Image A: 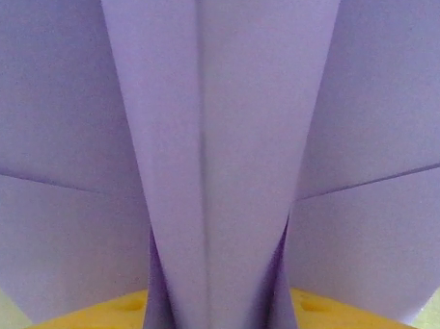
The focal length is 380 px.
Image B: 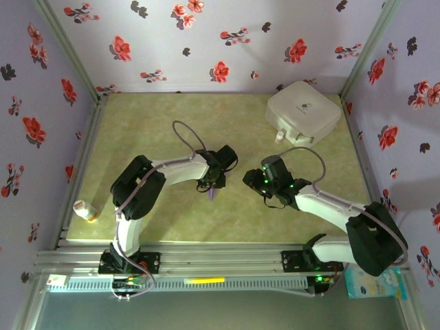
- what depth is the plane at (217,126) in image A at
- 6.5cm
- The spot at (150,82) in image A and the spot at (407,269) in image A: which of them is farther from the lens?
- the spot at (407,269) in image A
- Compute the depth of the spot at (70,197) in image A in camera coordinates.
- 8.5cm
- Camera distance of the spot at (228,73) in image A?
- 6.1cm
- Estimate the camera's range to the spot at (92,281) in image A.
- 8.7cm
